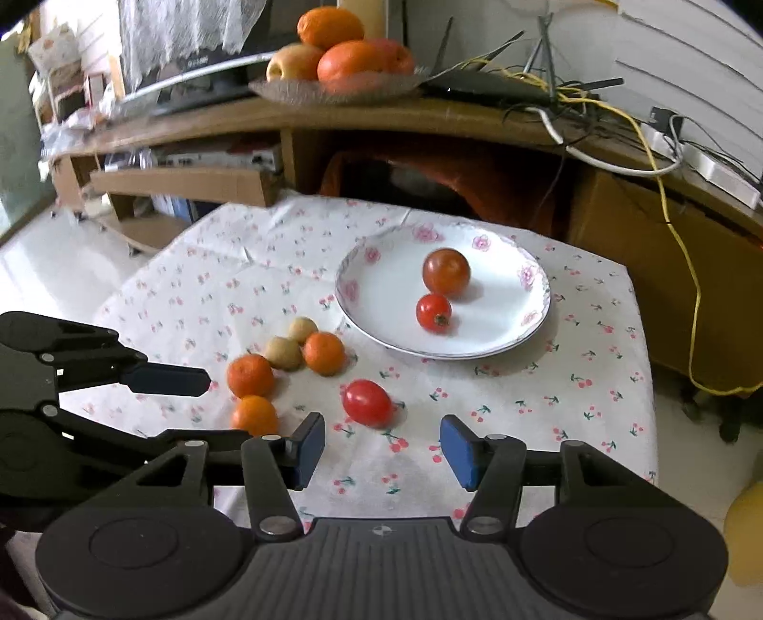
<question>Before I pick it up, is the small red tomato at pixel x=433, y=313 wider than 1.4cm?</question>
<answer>Yes.</answer>
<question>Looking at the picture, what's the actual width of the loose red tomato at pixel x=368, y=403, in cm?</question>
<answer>3.7</answer>
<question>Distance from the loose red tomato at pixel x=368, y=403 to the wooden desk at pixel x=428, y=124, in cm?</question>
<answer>31.1</answer>
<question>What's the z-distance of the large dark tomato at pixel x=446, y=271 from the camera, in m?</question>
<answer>0.288</answer>
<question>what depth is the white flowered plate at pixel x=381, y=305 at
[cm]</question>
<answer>30.7</answer>
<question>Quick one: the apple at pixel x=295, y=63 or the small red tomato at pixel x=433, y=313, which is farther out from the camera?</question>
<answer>apple</answer>
